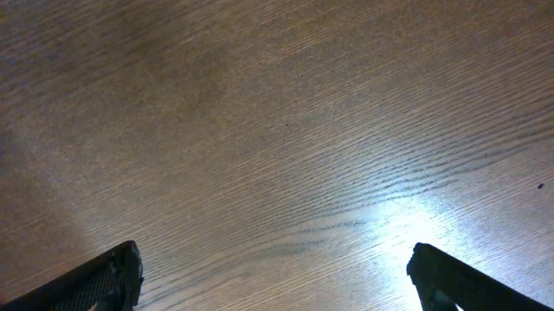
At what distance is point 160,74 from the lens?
0.599 feet

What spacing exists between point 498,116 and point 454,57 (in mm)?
56

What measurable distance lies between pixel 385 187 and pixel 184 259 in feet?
0.522

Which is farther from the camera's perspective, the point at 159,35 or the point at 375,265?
the point at 375,265

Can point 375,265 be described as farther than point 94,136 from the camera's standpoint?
Yes

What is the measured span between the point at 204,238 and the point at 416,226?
16.2 centimetres

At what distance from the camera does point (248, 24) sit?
180 millimetres

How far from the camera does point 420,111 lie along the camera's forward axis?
19.8cm

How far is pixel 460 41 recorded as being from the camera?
0.190 meters

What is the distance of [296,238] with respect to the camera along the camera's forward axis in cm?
21.2

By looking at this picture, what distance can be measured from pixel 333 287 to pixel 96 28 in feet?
0.814

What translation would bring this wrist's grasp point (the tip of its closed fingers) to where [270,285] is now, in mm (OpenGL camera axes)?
(-3, -68, -123)

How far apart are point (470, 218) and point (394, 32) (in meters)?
0.154

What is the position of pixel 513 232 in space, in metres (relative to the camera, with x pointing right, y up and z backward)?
(0.191, -0.063, -0.222)

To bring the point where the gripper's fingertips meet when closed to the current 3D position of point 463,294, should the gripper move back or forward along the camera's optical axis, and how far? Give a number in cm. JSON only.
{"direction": "back", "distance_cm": 2.6}

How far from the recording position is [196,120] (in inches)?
7.47

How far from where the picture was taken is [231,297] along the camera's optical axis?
0.716 feet

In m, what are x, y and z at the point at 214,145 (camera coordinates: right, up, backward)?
(-0.042, 0.006, -0.194)

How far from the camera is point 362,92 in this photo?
0.633 ft

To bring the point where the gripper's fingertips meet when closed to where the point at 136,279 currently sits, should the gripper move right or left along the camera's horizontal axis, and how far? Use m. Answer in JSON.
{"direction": "left", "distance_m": 0.046}

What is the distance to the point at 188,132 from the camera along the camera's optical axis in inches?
7.52

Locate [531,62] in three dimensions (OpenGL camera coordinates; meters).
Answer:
(0.181, 0.065, -0.196)

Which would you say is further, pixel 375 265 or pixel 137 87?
pixel 375 265

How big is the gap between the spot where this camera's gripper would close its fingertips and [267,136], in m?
0.111

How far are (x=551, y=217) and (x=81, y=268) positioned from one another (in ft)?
1.014
